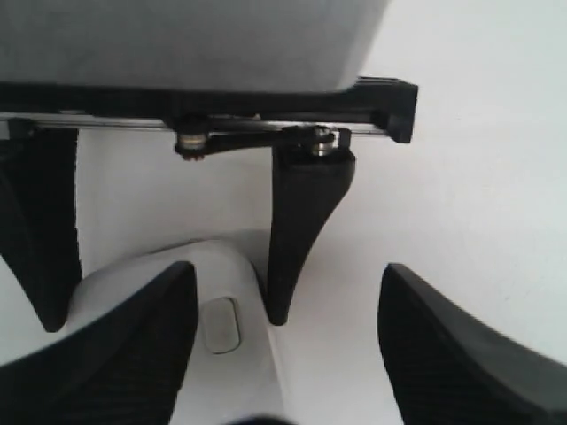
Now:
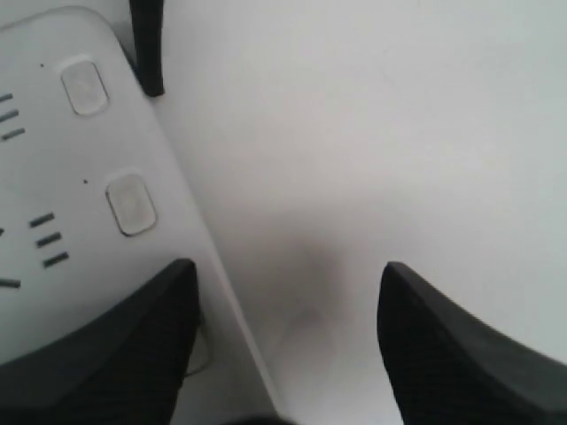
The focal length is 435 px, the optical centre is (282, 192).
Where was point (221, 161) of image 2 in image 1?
[322, 404]
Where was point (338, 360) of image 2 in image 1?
out of view
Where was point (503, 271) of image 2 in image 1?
out of view
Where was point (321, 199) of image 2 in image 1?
out of view
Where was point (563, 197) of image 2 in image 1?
out of view
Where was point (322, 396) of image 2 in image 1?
out of view
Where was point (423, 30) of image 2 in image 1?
[529, 299]
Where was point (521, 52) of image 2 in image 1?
out of view
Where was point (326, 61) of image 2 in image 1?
hidden
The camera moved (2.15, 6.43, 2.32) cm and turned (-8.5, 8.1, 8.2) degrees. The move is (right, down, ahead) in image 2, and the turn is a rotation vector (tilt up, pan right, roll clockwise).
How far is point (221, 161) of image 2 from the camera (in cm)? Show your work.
Same point in image 1: (322, 404)
Lens distortion: small
Without the rotation = (322, 404) rotated by (8.5, -8.1, -8.2) degrees = (283, 325)
Shift in y = 325 - 161 = 164 px
Pixels from centre = 325 - 192 = 133 px
Depth = (focal length × move down - pixels from centre × move ahead) / shift = (435 × 6.43 - 133 × 2.32) / 164 = (2797.05 - 308.56) / 164 = 2488.49 / 164 = 15.2 cm
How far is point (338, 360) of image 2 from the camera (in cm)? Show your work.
Same point in image 1: out of view, so can't triangulate
Depth ≈ 14.4 cm
